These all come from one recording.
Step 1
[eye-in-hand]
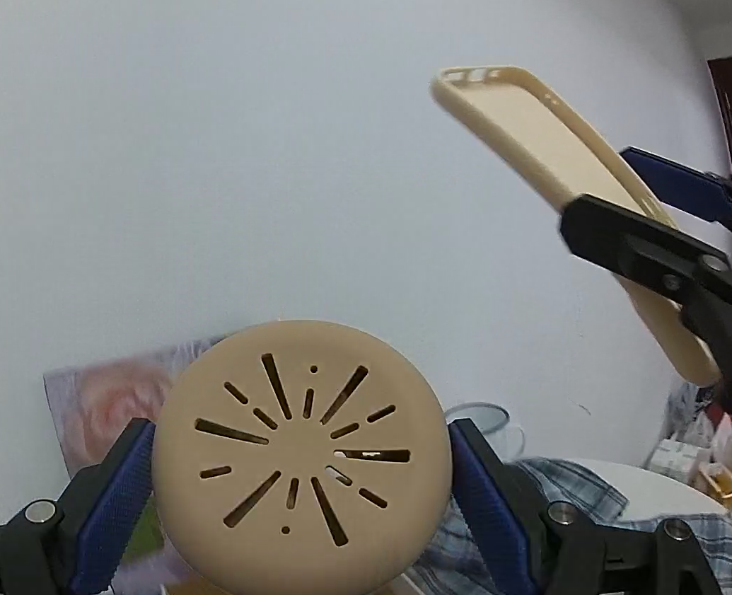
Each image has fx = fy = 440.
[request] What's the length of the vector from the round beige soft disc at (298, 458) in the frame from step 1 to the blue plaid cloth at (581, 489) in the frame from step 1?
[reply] 22.3 inches.
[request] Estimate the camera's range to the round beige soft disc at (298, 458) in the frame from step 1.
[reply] 3.9 inches.
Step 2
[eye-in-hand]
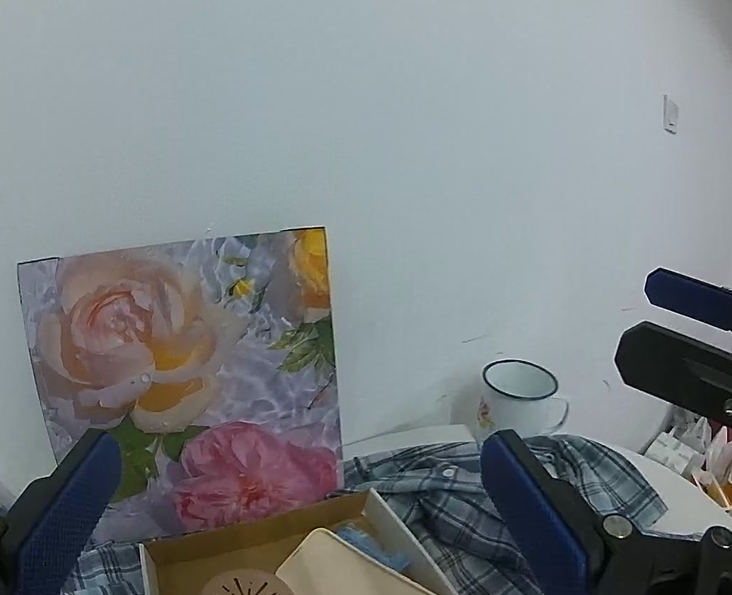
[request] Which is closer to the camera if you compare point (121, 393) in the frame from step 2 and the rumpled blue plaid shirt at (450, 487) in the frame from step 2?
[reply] Point (121, 393) in the frame from step 2.
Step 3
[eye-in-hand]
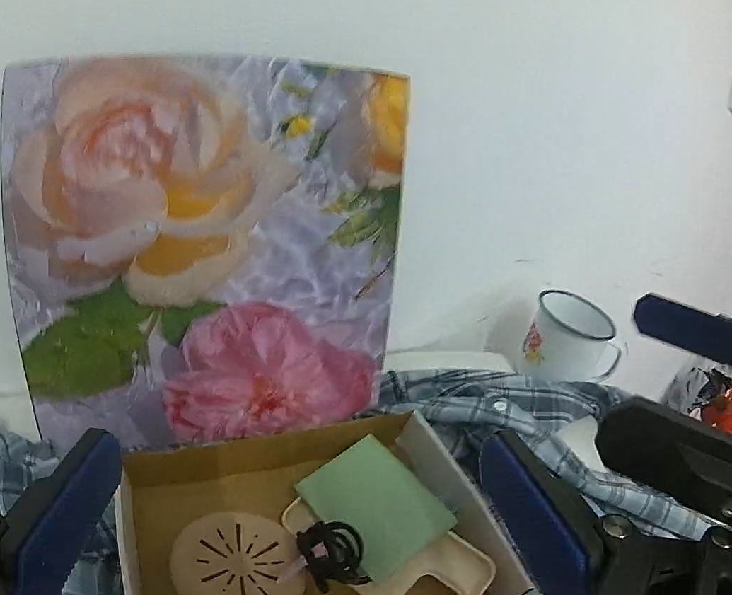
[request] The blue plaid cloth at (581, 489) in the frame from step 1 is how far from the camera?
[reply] 20.0 inches.
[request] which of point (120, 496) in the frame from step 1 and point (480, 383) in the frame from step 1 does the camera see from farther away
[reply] Point (480, 383) in the frame from step 1.
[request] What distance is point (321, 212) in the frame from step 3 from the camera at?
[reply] 12.3 inches.
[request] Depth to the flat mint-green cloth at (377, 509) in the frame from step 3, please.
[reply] 10.6 inches.
